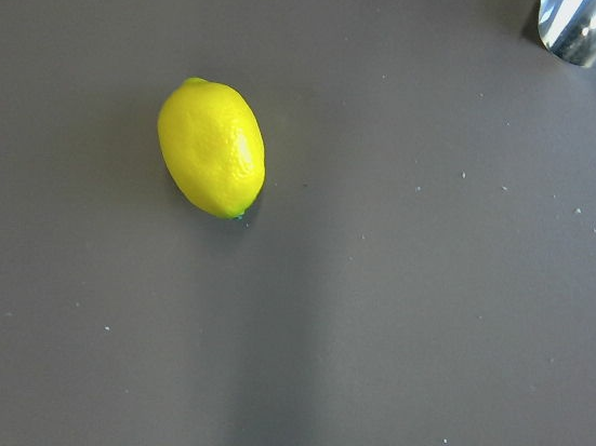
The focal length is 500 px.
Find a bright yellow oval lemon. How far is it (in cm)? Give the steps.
Position in the image: (210, 135)
Opposite edges: (190, 79), (236, 216)
Size in pixels = √((236 - 190)² + (216 - 79)²) = 145 px
Real size ≈ 9.2 cm
Distance = focal length · real size / size in pixels = 500 · 9.2 / 145 = 31.7 cm
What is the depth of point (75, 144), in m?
0.368
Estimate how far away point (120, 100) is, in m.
0.363
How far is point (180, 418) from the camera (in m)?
0.383
